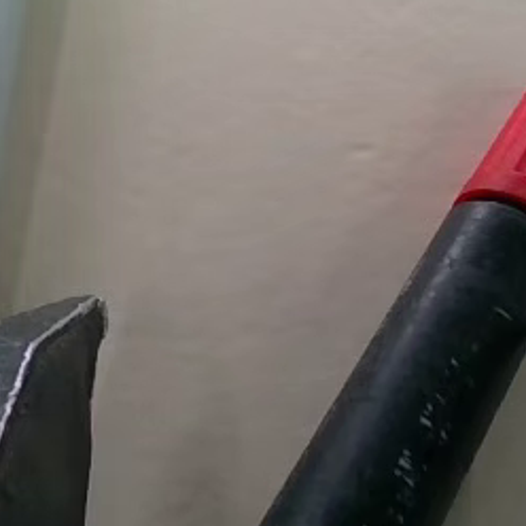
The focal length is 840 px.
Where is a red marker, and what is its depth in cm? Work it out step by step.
Location: (435, 365)
Edges: (365, 352), (486, 424)
Size in pixels = sqrt((486 - 365)^2 + (424 - 352)^2) = 141 px
Actual size: about 1.8 cm
Depth = focal length * actual size / size in pixels = 840 * 1.8 / 141 = 10.7 cm
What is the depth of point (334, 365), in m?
0.12
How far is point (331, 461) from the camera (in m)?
0.10
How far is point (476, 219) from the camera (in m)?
0.12
